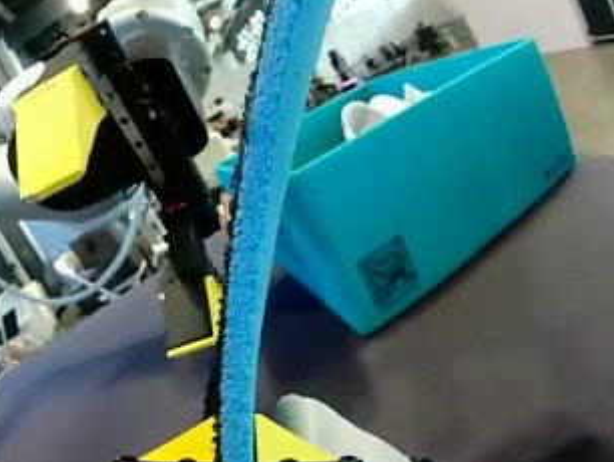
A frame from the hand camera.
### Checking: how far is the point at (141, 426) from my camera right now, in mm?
343 mm

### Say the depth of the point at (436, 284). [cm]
33.5 cm

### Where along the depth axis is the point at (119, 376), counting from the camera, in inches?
18.3 in

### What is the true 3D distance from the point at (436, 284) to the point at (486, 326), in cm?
7.3 cm

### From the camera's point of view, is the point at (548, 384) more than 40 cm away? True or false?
false

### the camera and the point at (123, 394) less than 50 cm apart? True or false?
true

